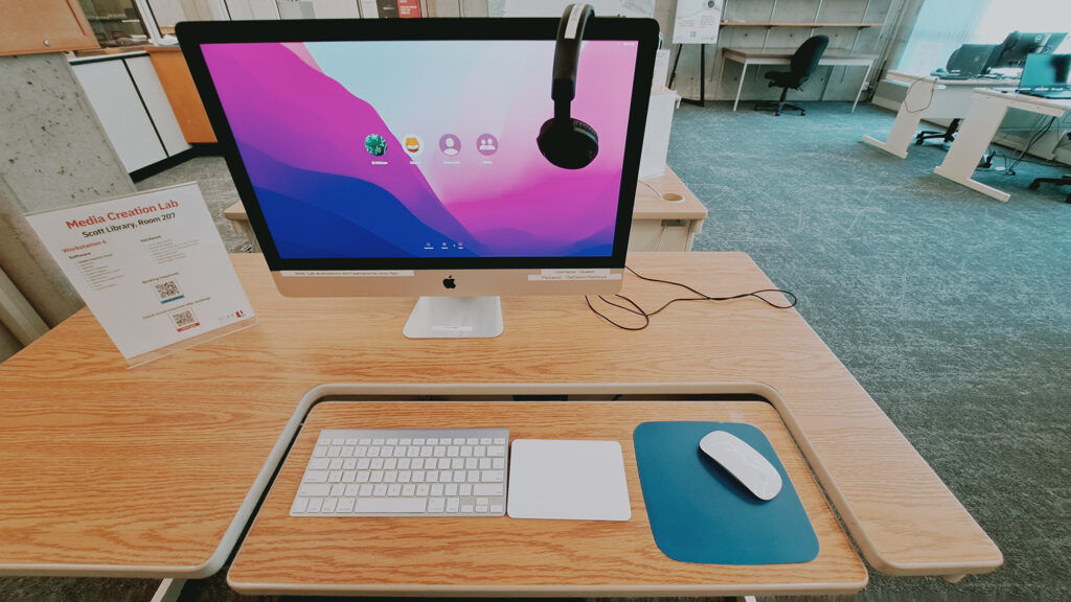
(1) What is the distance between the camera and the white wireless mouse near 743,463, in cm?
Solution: 67.5 centimetres.
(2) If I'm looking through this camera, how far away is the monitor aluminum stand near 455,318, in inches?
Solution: 36.8 inches.
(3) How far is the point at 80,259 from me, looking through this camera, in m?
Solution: 0.739 metres.
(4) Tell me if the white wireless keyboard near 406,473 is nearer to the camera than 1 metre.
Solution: Yep.
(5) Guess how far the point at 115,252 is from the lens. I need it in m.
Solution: 0.762 metres.
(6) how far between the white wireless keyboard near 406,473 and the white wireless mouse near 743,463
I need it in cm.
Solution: 43.4 centimetres.
